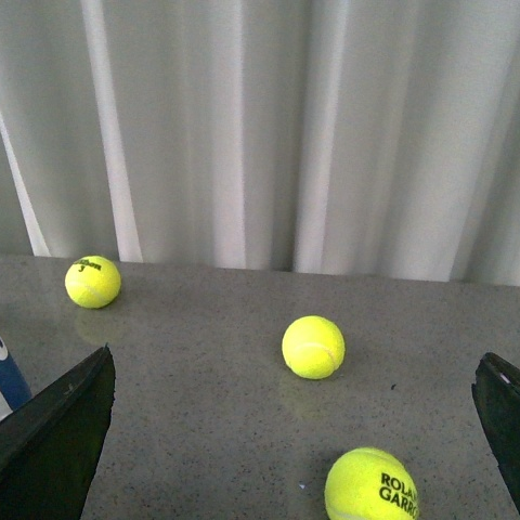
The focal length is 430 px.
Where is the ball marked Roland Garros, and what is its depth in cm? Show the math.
Position in the image: (373, 488)
Edge pixels: (325, 483), (414, 483)
Size in pixels = 414 - 325 = 89 px
Actual size ≈ 6.3 cm
Distance from the camera = focal length · actual size / size in pixels = 430 · 6.3 / 89 = 30.4 cm
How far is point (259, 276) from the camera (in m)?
0.66
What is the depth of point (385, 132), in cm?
57.2
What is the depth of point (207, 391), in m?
0.46
